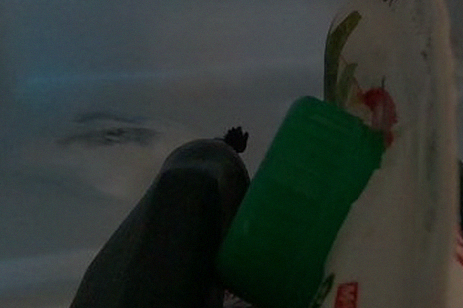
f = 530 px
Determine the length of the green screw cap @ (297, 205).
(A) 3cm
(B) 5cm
A
